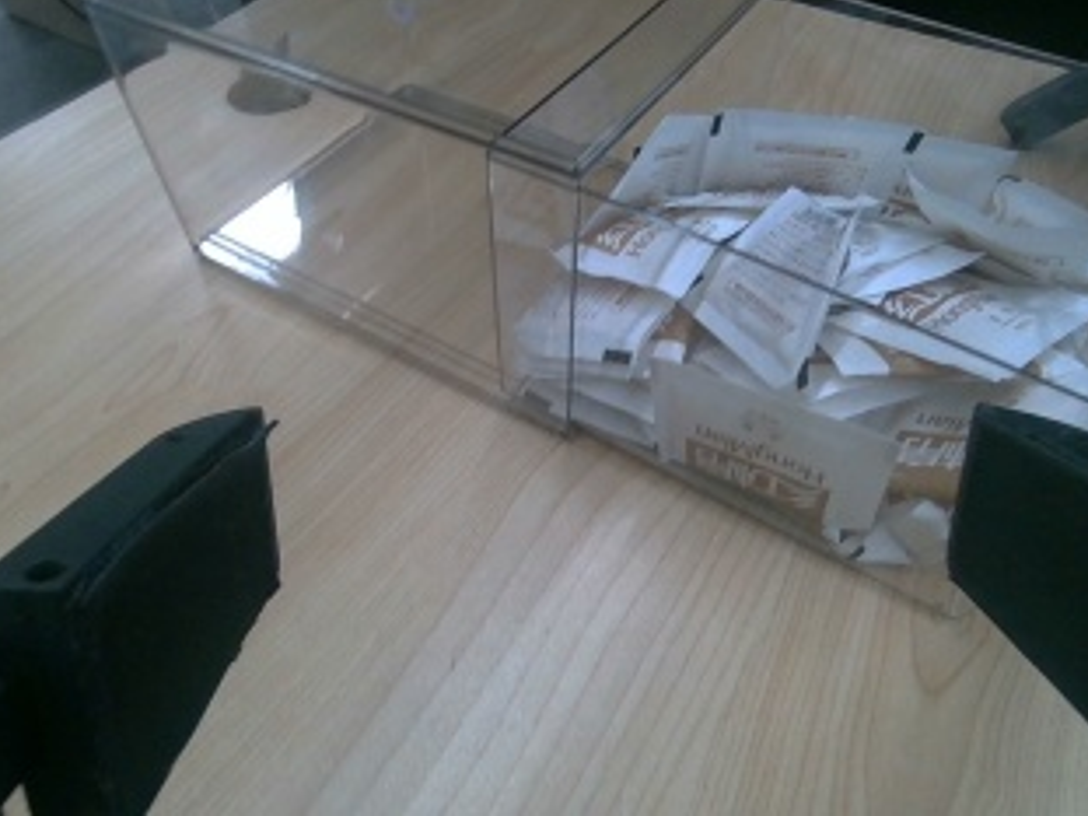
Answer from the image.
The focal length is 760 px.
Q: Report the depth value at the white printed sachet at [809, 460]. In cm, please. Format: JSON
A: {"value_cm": 20.9}
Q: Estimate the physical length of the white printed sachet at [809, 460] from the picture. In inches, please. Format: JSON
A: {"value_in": 2.6}
